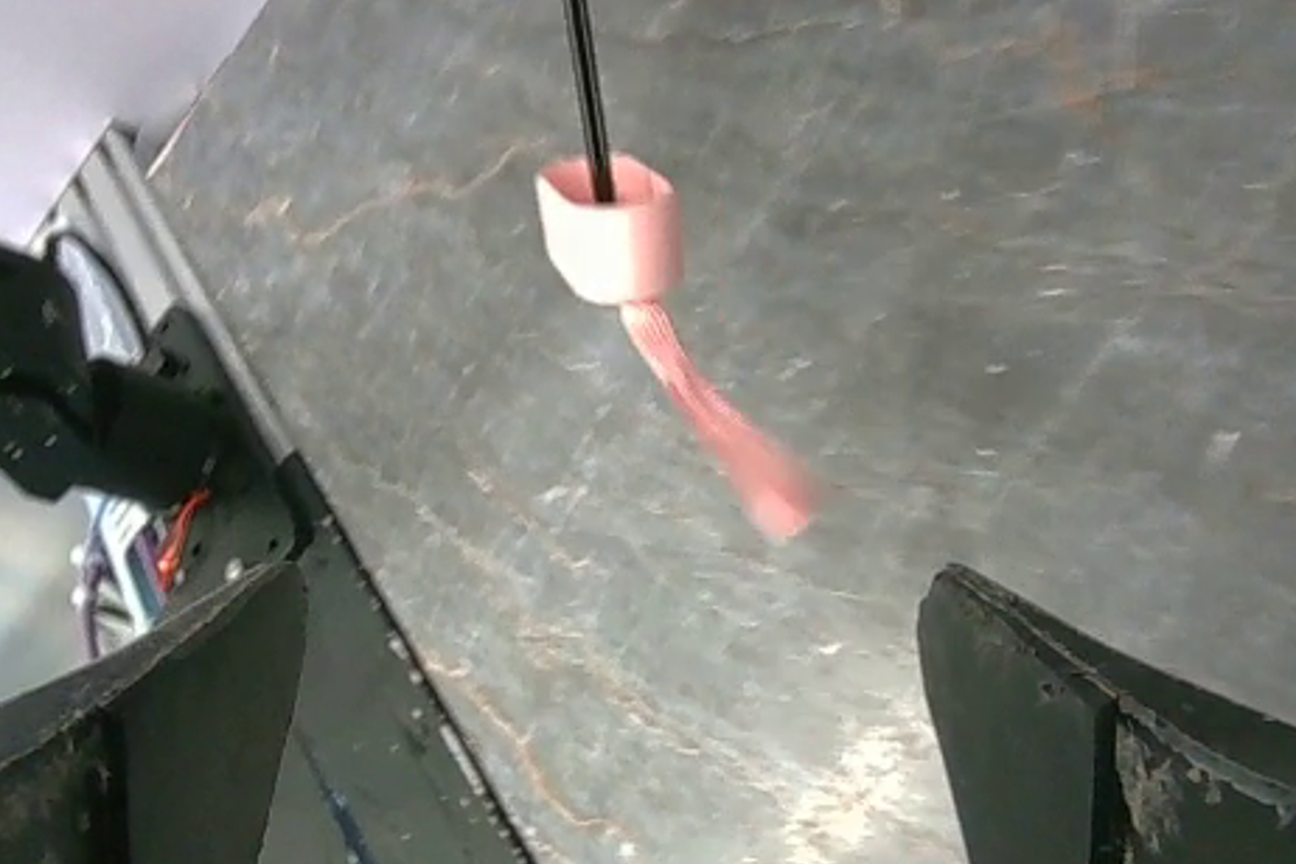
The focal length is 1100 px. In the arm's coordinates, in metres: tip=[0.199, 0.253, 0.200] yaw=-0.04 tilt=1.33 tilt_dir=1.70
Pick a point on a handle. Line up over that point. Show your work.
Handle: pixel (610, 228)
Going straight down, the gripper lands at: (1000, 749)
Offset right in the picture ≈ -0.037 m
Offset up in the picture ≈ 0.105 m
Picture right, in the arm's axes = (cos(yaw), sin(yaw)) = (cos(-0.04), sin(-0.04)) = (0.999, -0.040)
Picture up, in the arm's axes = (-sin(yaw), cos(yaw)) = (0.040, 0.999)
Move = offset right * picture right + offset up * picture up = -0.037 * (0.999, -0.040) + 0.105 * (0.040, 0.999) = (-0.033, 0.106) m
New position = tip + move = (0.199, 0.253) + (-0.033, 0.106) = (0.166, 0.359) m
Distance to move = sqrt((-0.033)^2 + 0.106^2) = 0.111 m
Lined up before moving (within 0.02 m)? 0.111 >= 0.02, so no
